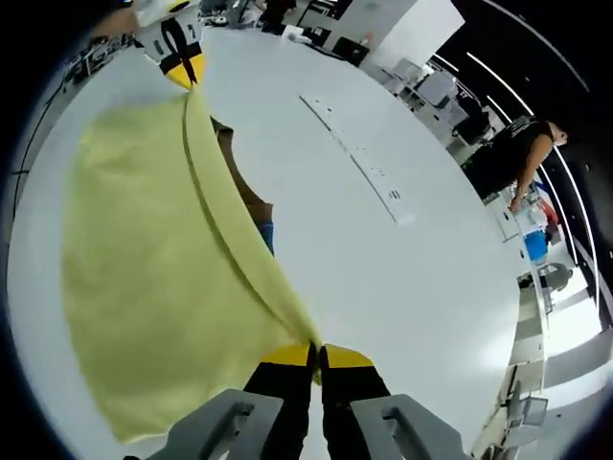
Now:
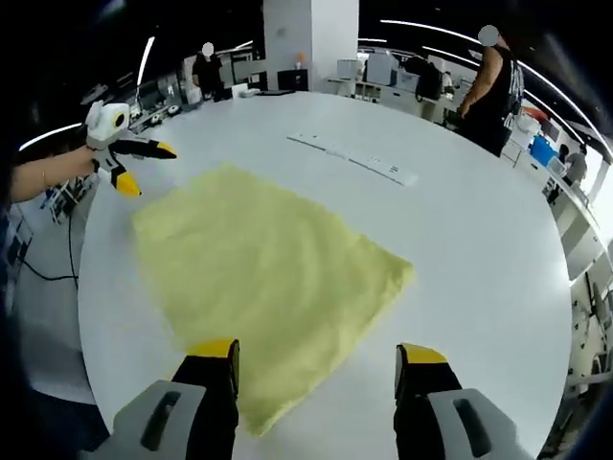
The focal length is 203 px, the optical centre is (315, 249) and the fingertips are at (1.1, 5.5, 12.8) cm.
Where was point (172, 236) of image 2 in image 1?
[102, 165]
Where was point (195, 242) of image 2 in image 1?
[120, 186]
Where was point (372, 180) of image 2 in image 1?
[363, 195]
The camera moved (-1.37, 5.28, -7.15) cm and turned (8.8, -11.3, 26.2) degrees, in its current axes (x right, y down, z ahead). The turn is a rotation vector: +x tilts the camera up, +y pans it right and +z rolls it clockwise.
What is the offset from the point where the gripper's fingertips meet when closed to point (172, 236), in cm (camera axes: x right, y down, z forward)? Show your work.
Match in image 1: (102, 165)
Lens distortion: too large to triangulate
Estimated depth ≈ 23.3 cm
Right of the camera ≈ -19.9 cm
Down from the camera ≈ -1.9 cm
From the fingertips = (right, down, depth) − fingertips = (-19.9, -1.9, 23.3) − (1.1, 5.5, 12.8) = (-21.0, -7.4, 10.5) cm
Between the fingers? no
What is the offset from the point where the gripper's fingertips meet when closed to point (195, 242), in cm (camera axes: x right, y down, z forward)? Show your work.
Match in image 1: (120, 186)
Lens distortion: too large to triangulate
Estimated depth ≈ 22.5 cm
Right of the camera ≈ -15.1 cm
Down from the camera ≈ -0.8 cm
From the fingertips = (right, down, depth) − fingertips = (-15.1, -0.8, 22.5) − (1.1, 5.5, 12.8) = (-16.2, -6.3, 9.7) cm
Between the fingers? no
